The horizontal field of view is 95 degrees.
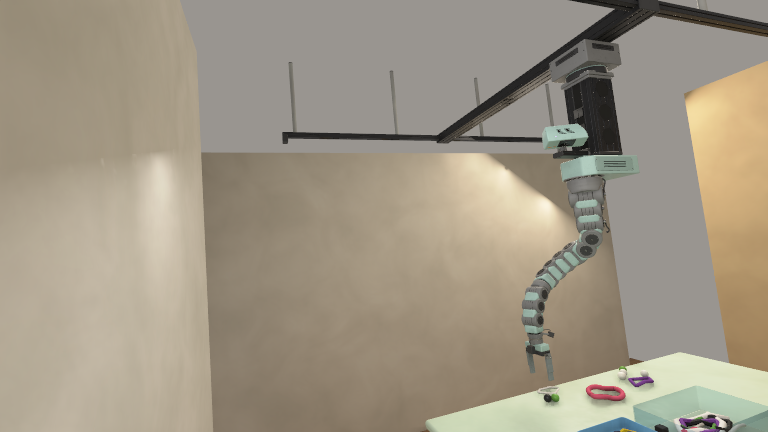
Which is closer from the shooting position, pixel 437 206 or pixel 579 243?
pixel 579 243

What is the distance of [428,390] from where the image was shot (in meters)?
2.910

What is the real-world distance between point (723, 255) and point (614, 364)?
1632 mm

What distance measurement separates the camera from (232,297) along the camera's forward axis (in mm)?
2522

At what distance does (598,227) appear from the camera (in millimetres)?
1671

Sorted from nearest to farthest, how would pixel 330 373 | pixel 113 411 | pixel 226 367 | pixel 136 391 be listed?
pixel 113 411, pixel 136 391, pixel 226 367, pixel 330 373

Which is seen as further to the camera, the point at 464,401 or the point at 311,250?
the point at 464,401

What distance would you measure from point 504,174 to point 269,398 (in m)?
2.748

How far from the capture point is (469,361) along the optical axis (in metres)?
3.057

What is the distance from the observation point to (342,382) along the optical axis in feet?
8.853

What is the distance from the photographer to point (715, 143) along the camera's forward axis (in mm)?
2489

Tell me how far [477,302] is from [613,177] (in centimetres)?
170.2

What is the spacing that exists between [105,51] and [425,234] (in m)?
2.629

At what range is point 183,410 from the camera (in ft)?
3.242

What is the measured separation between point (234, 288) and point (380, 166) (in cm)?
147.7

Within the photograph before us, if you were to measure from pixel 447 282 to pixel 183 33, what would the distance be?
2.523 metres

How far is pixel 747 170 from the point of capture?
7.658 ft

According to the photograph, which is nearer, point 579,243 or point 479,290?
point 579,243

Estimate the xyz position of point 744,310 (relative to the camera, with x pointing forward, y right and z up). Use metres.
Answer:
(2.389, 2.437, -0.639)

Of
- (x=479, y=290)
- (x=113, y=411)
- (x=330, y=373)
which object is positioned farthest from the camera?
(x=479, y=290)

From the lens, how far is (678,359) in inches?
79.07

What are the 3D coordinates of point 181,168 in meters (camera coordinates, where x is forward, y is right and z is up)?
(1.141, -0.654, 0.153)

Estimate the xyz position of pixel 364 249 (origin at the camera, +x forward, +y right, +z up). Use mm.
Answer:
(2870, -158, -272)
